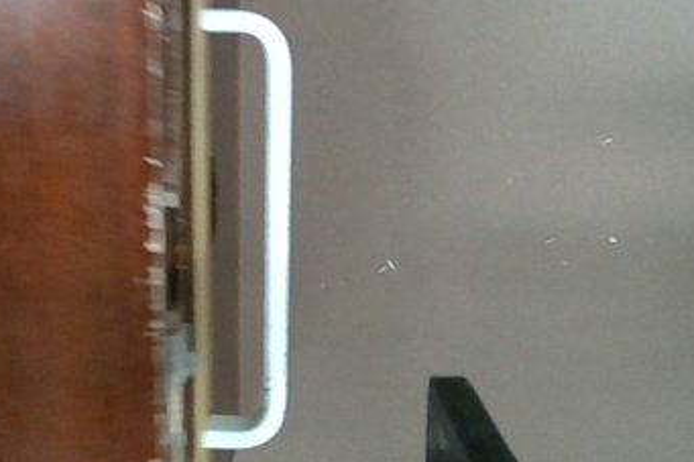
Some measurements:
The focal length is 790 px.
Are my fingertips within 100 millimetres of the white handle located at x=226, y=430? no
